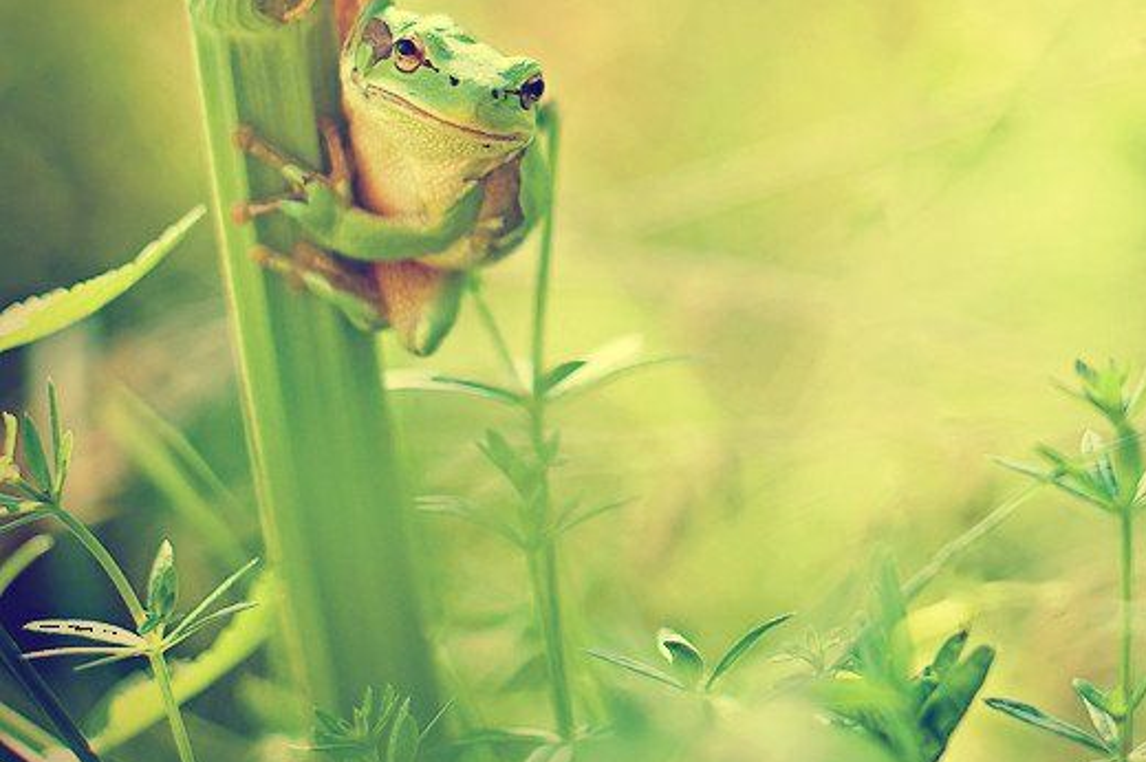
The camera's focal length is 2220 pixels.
Checking the thin plant stalk @ 538,454 against the foreground plant @ 1118,705, the farther from the camera turns out to be the thin plant stalk.
